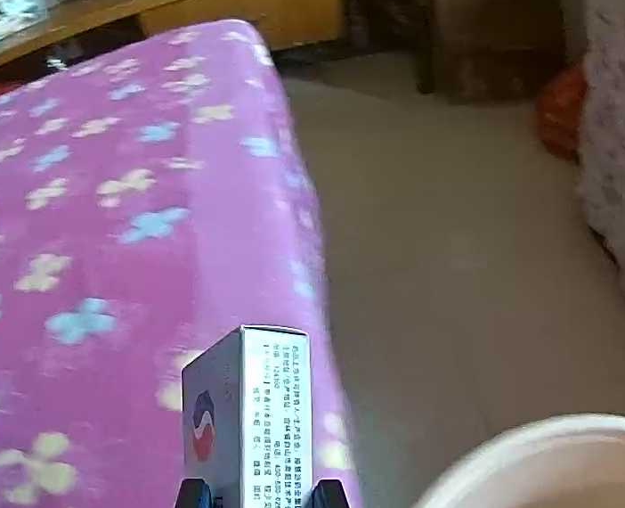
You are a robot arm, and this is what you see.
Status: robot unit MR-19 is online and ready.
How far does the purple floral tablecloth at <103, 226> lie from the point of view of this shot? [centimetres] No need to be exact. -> 38 cm
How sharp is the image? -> Somewhat soft and blurry
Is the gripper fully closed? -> No, its fingers are apart, with a box between them.
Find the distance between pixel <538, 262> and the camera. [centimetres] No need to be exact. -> 92 cm
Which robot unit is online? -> MR-19
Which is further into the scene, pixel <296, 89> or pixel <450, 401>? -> Pixel <296, 89>
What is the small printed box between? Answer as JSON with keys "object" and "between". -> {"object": "small printed box", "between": "the two black gripper fingertips"}
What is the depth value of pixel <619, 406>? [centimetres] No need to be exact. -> 68 cm
